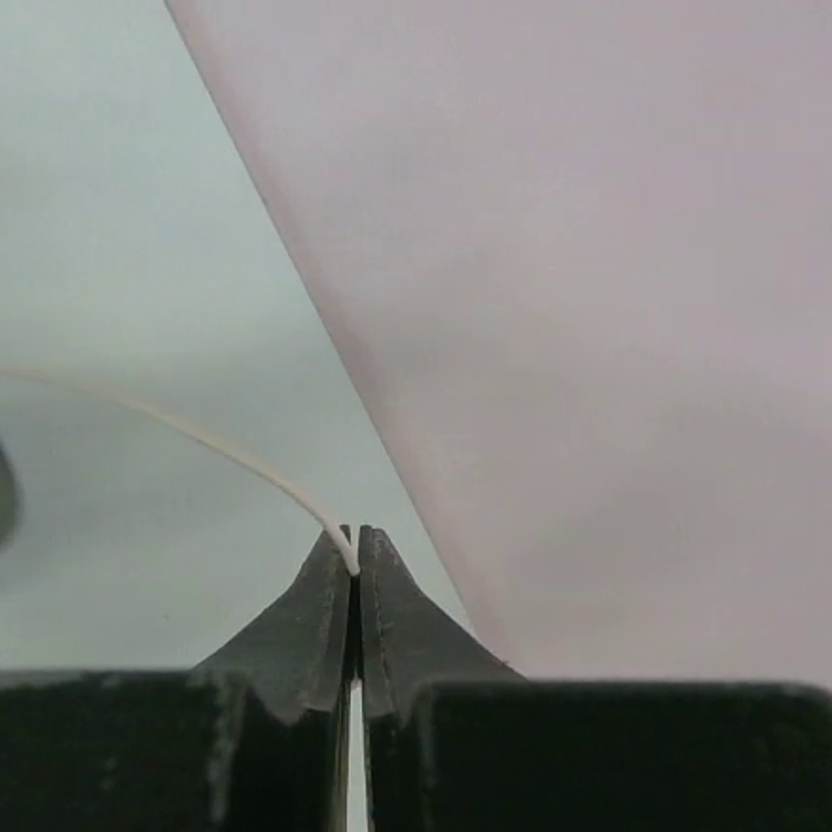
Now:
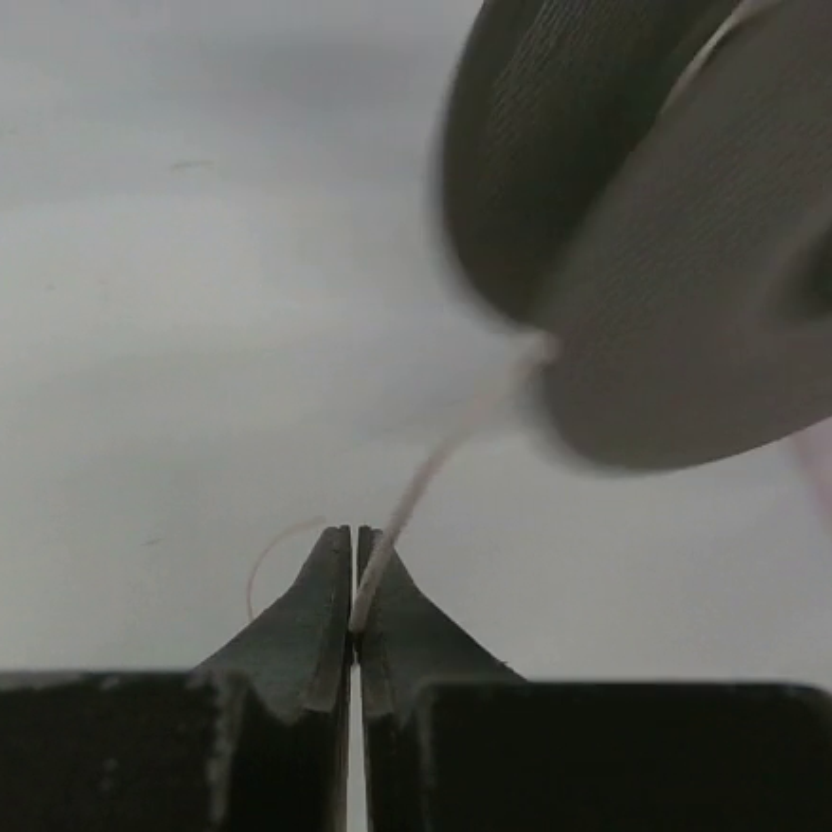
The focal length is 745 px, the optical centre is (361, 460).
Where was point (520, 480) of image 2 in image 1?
[104, 486]
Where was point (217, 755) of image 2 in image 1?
on the gripper
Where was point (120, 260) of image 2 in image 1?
out of view
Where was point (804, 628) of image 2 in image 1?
hidden
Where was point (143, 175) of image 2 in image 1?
out of view
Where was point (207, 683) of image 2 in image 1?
on the gripper
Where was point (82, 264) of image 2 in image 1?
out of view
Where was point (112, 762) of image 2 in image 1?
on the gripper
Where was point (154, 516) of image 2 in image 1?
out of view
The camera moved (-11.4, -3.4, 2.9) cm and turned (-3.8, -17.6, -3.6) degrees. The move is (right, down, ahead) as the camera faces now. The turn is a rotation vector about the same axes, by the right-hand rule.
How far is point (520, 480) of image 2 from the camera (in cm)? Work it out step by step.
In image 1: (104, 486)
Lens distortion: small
With the camera's turn undone = (104, 486) rotated by (3.8, 17.6, 3.6) degrees = (343, 428)
Shift in x = 343 - 520 = -177 px
Pixels from centre = 343 - 361 = -18 px
Depth = (focal length * move right - pixels from centre * move ahead) / shift = (745 * (-11.4) - (-18) * 2.9) / (-177) = (-8493 - (-52.2)) / (-177) = -8440.8 / (-177) = 47.7 cm
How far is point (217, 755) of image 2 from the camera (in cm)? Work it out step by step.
In image 1: it moves with the camera, so can't triangulate
Depth by eye: about 3.4 cm
